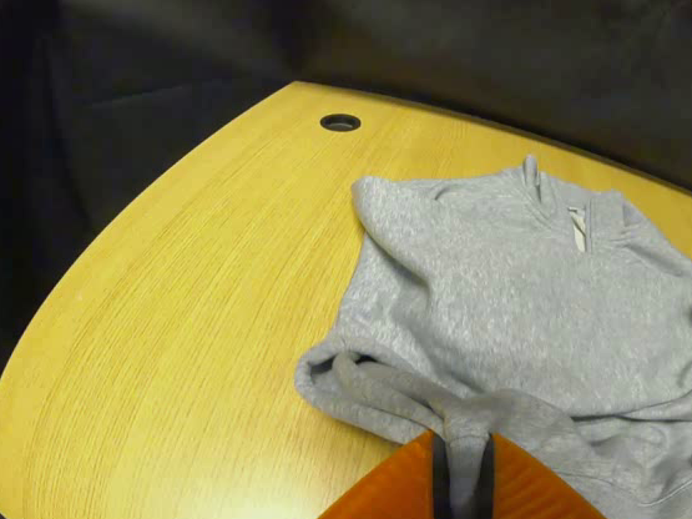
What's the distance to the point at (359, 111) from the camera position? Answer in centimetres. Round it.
53 centimetres.
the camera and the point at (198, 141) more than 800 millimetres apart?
No.
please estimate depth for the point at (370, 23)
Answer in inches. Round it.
18 inches.
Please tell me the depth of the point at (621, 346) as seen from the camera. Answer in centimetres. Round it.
23 centimetres.
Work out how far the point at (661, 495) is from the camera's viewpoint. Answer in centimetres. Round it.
14 centimetres.
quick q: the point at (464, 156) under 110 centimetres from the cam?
Yes.
